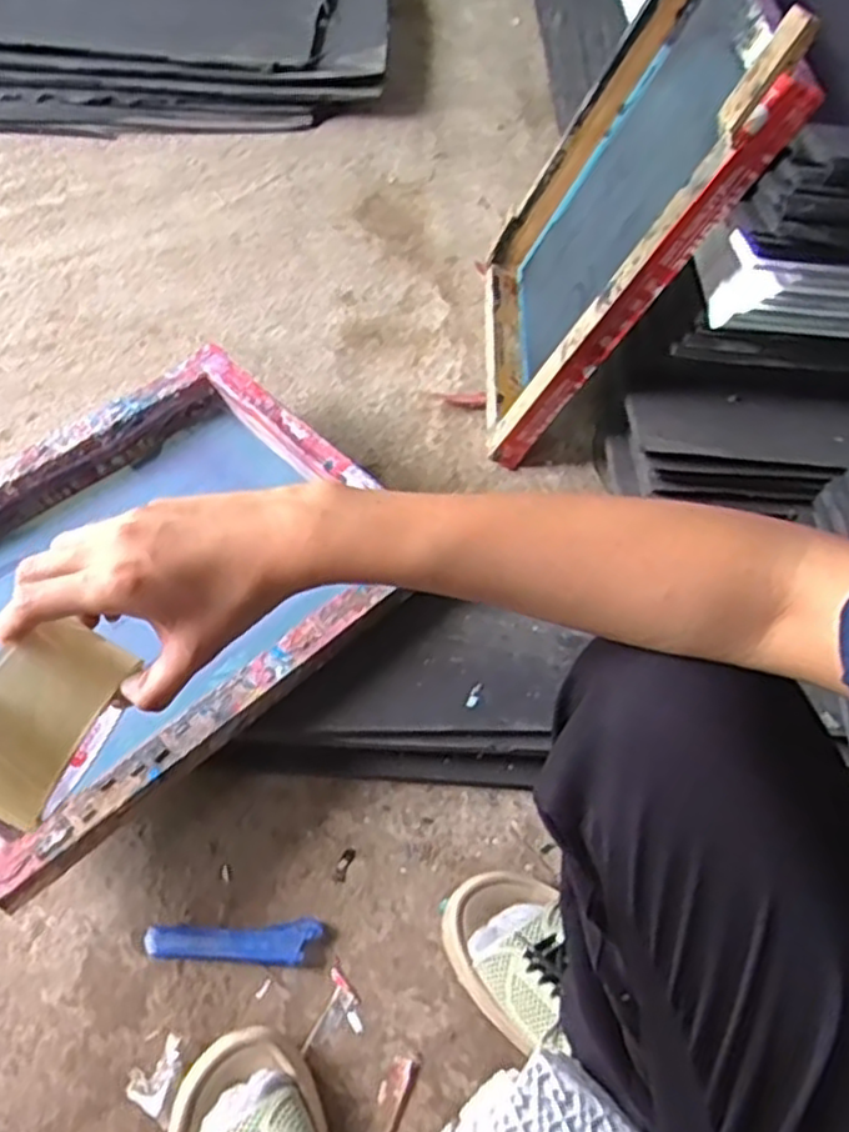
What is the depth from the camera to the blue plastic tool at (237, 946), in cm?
64.6
